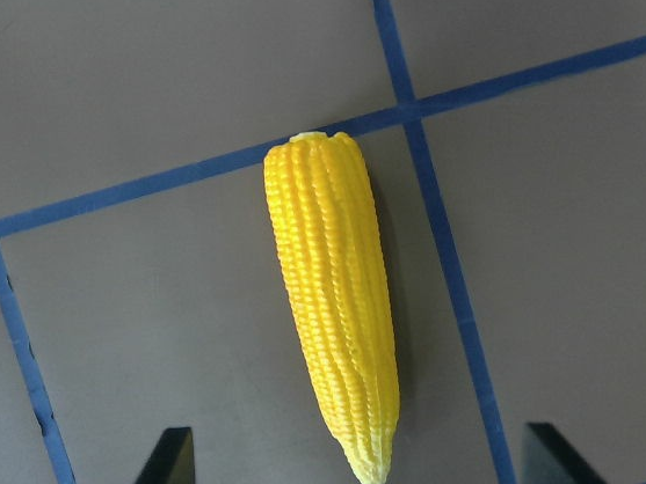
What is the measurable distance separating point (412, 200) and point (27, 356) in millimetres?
230

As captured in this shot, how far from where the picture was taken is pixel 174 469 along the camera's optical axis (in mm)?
125

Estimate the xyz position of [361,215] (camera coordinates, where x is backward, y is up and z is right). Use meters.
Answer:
(-0.247, 0.012, 0.018)

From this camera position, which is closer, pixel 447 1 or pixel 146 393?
pixel 447 1

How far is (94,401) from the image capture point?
299 millimetres

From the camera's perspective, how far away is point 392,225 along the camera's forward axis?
11.40 inches

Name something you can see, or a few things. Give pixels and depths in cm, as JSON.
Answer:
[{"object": "corn", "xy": [338, 301], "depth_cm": 24.7}]

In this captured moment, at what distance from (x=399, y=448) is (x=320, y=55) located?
220 mm

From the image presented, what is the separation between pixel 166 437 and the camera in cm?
13.8

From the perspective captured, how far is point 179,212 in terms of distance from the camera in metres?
0.289

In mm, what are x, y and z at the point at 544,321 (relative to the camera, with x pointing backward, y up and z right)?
(-295, -43, 121)

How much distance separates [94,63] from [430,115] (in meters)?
0.179

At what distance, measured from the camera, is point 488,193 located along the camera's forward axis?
11.36 inches

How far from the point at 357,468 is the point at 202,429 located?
0.091 m

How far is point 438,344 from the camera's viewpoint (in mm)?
296

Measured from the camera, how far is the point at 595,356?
29.7cm

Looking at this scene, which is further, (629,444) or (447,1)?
(629,444)
